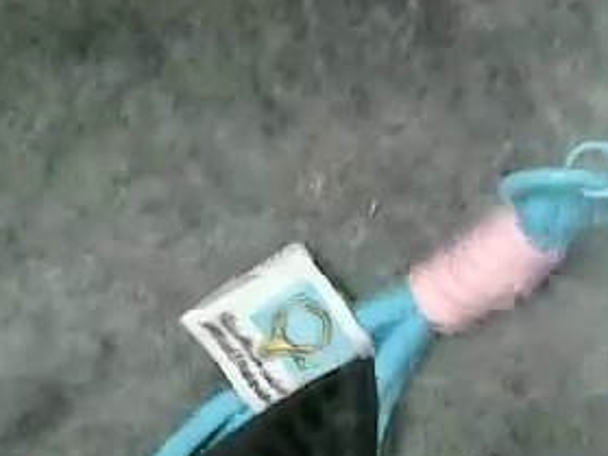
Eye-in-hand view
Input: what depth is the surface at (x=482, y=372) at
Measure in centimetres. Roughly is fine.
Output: 21
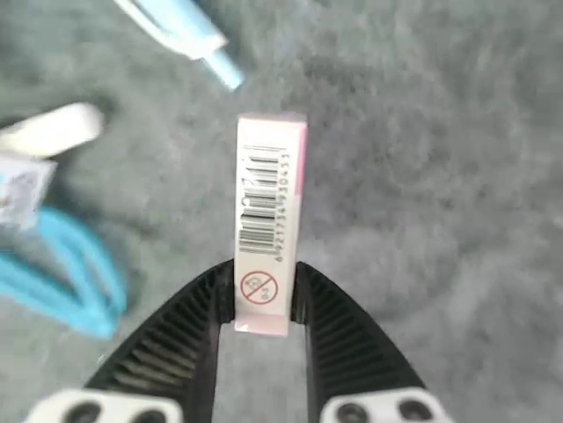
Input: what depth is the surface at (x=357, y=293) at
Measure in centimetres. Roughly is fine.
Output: 15
